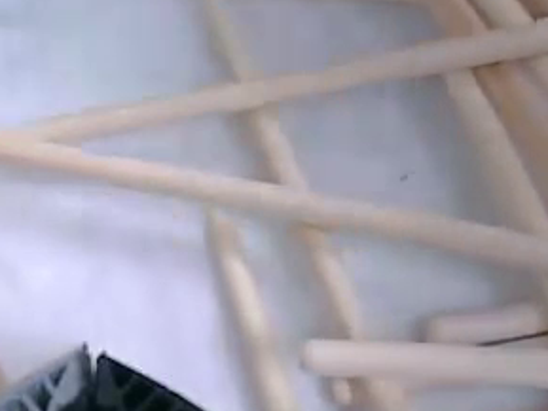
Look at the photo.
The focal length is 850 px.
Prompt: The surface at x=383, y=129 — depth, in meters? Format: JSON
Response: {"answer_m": 0.163}

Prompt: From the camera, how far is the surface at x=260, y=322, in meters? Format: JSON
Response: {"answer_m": 0.156}

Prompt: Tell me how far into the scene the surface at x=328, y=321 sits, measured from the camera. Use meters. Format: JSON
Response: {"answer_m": 0.157}

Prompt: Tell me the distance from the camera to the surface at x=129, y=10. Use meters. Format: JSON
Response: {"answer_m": 0.173}

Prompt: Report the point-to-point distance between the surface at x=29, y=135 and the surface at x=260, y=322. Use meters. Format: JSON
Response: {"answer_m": 0.060}

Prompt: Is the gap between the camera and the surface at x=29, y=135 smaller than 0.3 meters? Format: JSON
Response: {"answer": true}

